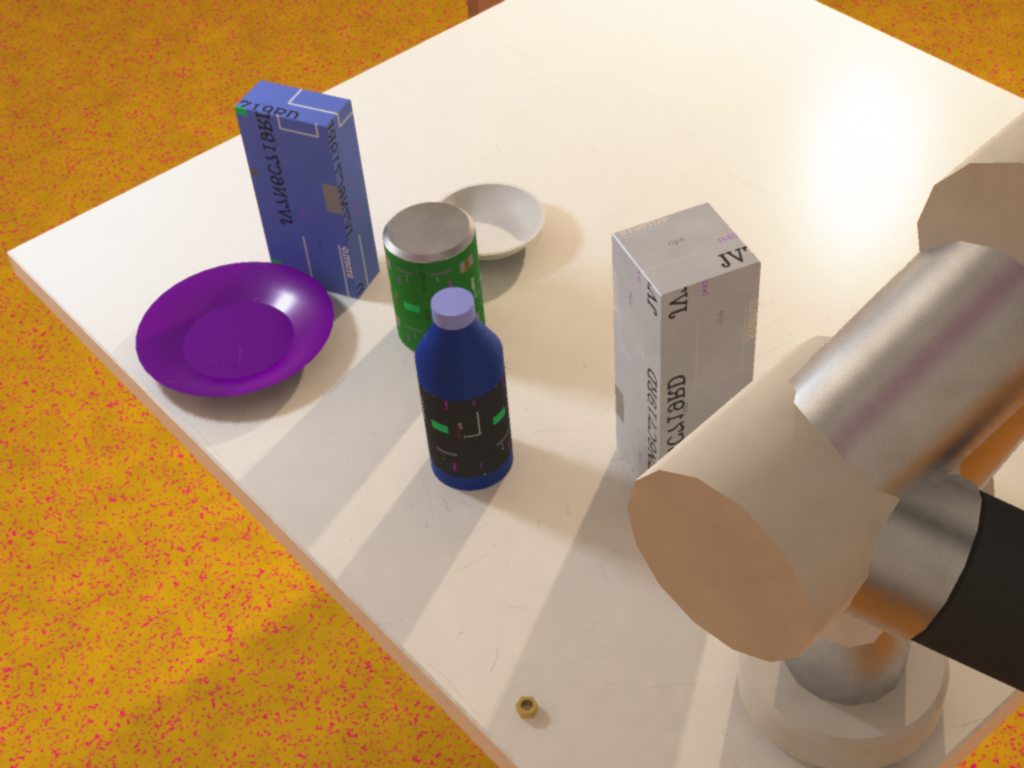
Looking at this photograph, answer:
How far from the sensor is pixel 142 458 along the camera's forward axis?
228.7cm

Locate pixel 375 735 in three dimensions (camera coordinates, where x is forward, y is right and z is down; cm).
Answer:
(191.1, -17.7, 45.5)

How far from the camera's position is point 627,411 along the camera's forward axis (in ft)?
3.551

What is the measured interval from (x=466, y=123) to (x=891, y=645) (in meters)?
0.755

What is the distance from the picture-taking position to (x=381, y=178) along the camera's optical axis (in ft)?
4.598

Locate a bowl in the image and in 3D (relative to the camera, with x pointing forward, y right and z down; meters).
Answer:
(500,216), at (1.342, -0.010, -0.152)

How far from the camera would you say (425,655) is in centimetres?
101.3

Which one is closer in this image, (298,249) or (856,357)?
(856,357)

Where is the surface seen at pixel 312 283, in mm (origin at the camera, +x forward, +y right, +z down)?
(1271, -172, -86)

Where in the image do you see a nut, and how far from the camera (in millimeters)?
(527, 713), 968 millimeters

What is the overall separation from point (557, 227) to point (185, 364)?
352 mm

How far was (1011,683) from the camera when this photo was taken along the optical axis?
64.8 centimetres

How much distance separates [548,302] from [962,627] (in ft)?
2.212

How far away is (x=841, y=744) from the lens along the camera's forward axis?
90.8 centimetres

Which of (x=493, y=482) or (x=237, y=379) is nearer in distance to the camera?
(x=493, y=482)

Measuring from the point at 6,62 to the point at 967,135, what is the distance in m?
2.343

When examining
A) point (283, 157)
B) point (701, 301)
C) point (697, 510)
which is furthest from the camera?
point (283, 157)

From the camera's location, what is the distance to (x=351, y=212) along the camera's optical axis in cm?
122.7

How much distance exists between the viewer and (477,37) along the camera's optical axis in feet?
5.137
